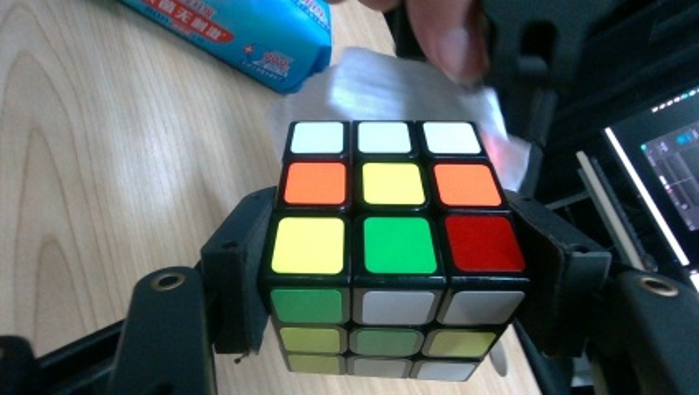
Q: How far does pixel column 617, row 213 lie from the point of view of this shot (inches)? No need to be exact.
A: That's 54 inches.
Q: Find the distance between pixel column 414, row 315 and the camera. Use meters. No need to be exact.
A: That's 0.08 meters.
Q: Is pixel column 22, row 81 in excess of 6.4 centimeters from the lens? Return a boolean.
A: True
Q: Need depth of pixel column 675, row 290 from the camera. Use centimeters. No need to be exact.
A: Around 6 centimeters.
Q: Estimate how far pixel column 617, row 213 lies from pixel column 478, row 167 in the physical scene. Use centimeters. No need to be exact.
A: Roughly 164 centimeters.
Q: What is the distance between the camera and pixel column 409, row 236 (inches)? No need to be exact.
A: The depth is 3 inches.
